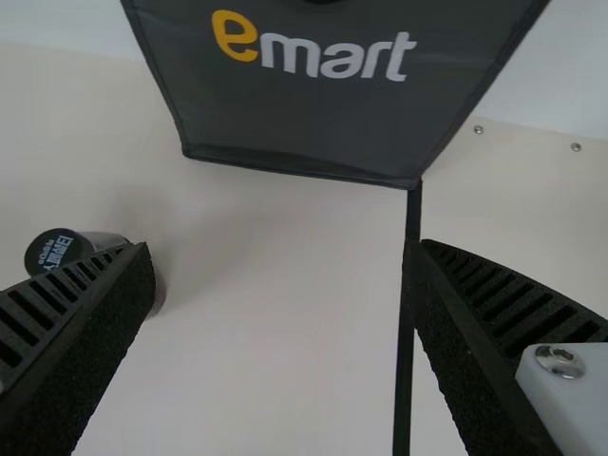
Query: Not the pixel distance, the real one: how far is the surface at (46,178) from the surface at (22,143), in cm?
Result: 6.1 centimeters
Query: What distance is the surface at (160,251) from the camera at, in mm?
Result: 422 millimeters
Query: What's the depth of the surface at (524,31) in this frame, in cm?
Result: 25.2 centimeters
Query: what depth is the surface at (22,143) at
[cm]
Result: 45.7 centimeters
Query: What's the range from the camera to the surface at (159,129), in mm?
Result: 478 millimeters
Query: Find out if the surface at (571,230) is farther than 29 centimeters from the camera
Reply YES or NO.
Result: YES
